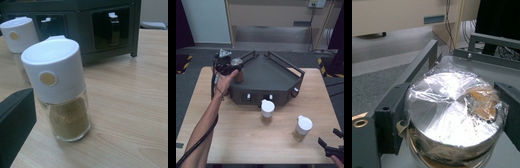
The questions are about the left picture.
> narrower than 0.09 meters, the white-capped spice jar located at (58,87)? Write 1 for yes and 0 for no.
1
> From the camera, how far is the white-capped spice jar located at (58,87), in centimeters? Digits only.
15.0
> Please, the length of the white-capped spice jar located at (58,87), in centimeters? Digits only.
13.2
